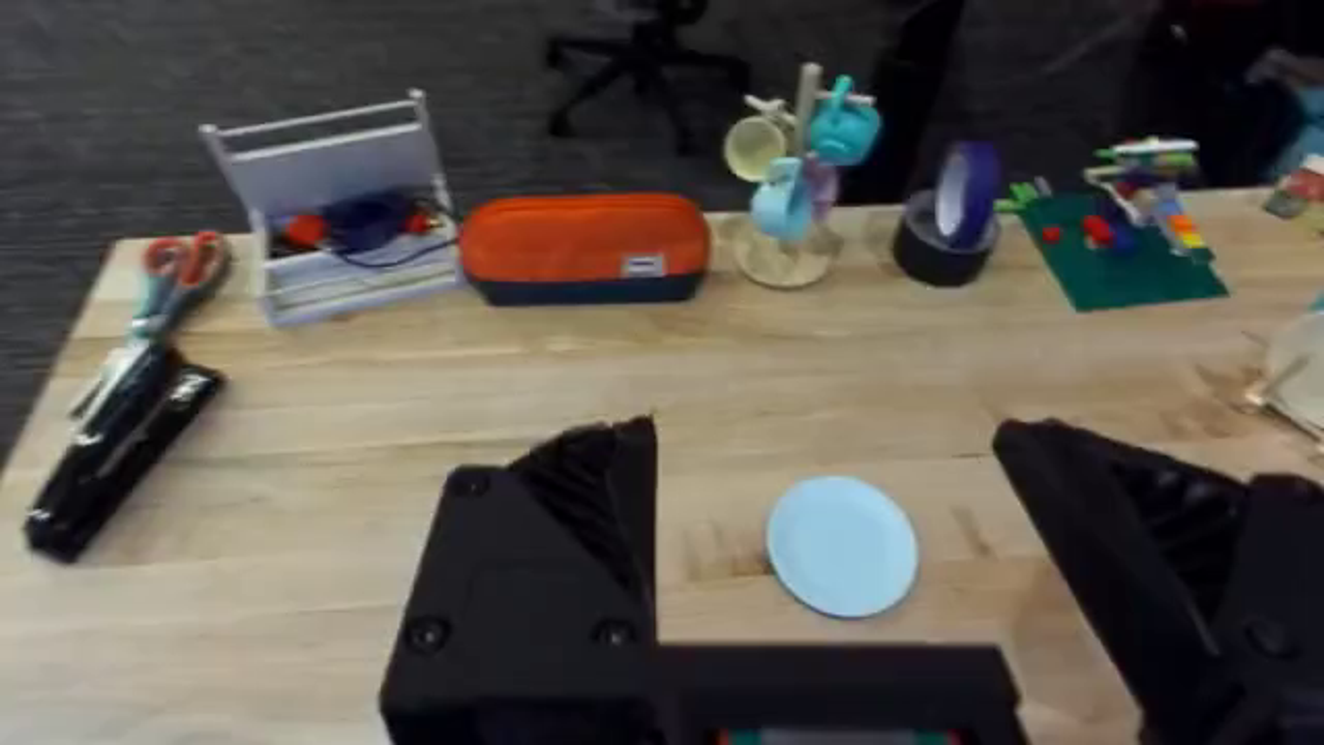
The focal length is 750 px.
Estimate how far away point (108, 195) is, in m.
2.122
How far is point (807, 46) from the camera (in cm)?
259.1
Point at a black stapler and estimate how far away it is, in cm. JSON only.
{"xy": [114, 456], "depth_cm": 59.3}
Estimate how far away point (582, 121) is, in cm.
233.3
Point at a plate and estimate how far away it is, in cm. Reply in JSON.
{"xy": [843, 543], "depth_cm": 58.5}
